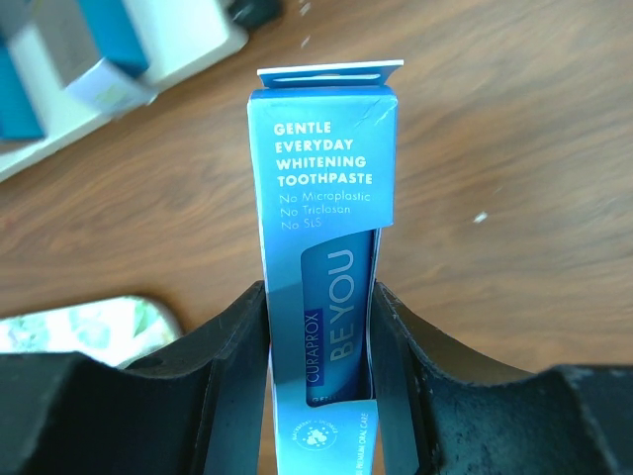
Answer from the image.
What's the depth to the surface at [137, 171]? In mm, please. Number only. 350
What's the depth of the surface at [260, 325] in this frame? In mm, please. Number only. 114
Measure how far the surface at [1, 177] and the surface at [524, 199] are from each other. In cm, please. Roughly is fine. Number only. 49
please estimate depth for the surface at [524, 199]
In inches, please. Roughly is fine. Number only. 10
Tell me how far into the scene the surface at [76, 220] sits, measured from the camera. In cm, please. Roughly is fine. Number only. 40
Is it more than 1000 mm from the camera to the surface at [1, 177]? no
